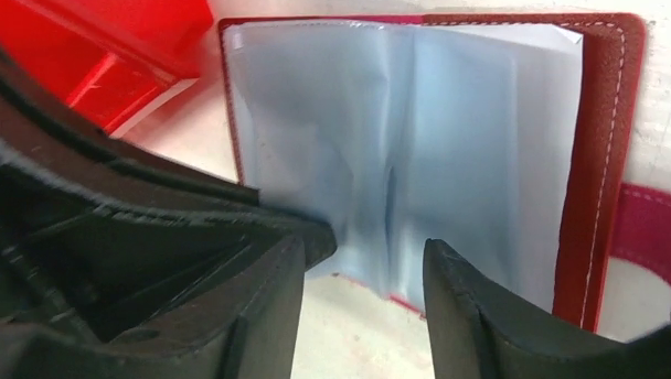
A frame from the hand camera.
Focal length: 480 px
- Can you tell me which is farther away, the surface at column 443, row 366 or the surface at column 145, row 237? Reply in plain English.
- It's the surface at column 145, row 237.
- Taking depth into account, what's the distance between the surface at column 285, row 298 and the surface at column 145, row 237 (cm)? Reply in plain English.
- Best guess: 4.4 cm.
- Checking: how far is the surface at column 626, row 162 from my camera right now (cm)? Reply in plain English.
- 11.5 cm from the camera.
- hey which is further back, the surface at column 189, row 147 or the surface at column 285, row 298
Reply in plain English.
- The surface at column 189, row 147, by depth.
- Which lies at a shorter distance from the camera: the surface at column 147, row 187 or the surface at column 418, row 311? Reply in plain English.
- Closer: the surface at column 147, row 187
